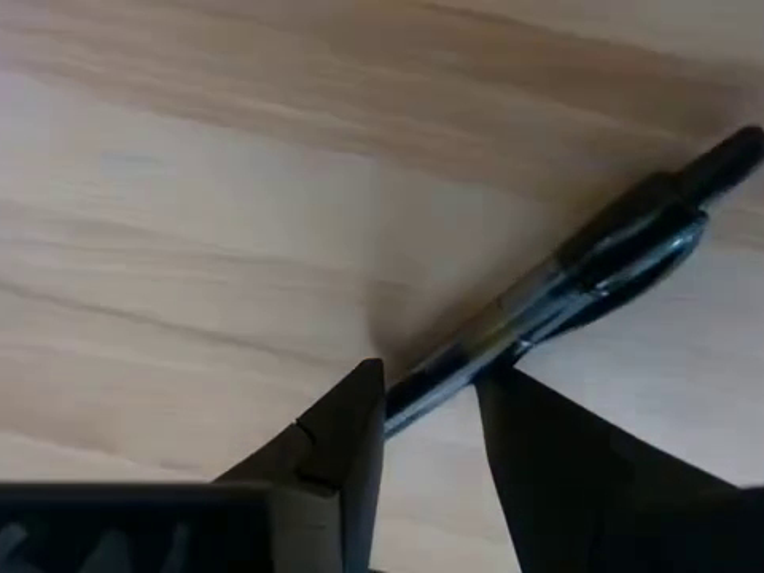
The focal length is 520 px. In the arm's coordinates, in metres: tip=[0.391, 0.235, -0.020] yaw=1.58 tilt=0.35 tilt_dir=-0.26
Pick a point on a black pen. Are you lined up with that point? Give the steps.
Black pen: pixel (578, 295)
Spot straight below the gripper: (432, 376)
Gap right in the image: about 0.024 m
Gap up in the image: about 0.024 m
Image right, in the arm's axes = (cos(yaw), sin(yaw)) = (cos(1.58), sin(1.58)) = (-0.009, 1.000)
Image up, in the arm's axes = (-sin(yaw), cos(yaw)) = (-1.000, -0.009)
Move = gap right * image right + gap up * image up = 0.024 * (-0.009, 1.000) + 0.024 * (-1.000, -0.009) = (-0.024, 0.024) m
Target = tip + move = (0.391, 0.235) + (-0.024, 0.024) = (0.367, 0.259) m
Length of the move = sqrt((-0.024)^2 + 0.024^2) = 0.034 m
Lined up (within 0.02 m)? 0.034 >= 0.02, so no
